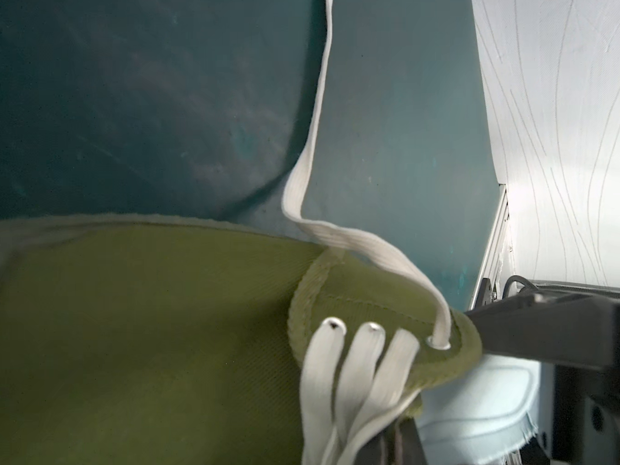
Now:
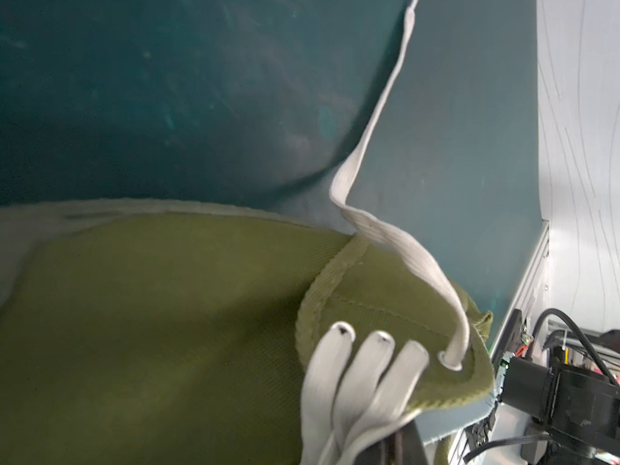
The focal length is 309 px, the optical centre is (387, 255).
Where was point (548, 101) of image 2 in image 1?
[490, 64]
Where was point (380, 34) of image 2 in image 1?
[292, 26]
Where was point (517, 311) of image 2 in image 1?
[485, 280]
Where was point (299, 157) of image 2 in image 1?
[216, 188]
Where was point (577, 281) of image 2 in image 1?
[538, 238]
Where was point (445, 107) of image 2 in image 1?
[382, 93]
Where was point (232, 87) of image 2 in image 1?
[107, 126]
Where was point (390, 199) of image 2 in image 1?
[335, 207]
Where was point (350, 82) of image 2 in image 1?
[265, 89]
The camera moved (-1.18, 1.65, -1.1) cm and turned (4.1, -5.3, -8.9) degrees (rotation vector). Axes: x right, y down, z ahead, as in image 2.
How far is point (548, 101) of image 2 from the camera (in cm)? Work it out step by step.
Same point in image 1: (490, 64)
Lens distortion: small, but non-square pixels can throw off triangulation
Depth by eye ≈ 45.7 cm
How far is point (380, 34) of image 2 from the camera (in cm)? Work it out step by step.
Same point in image 1: (292, 26)
Lens distortion: small, but non-square pixels can throw off triangulation
Depth by eye ≈ 16.7 cm
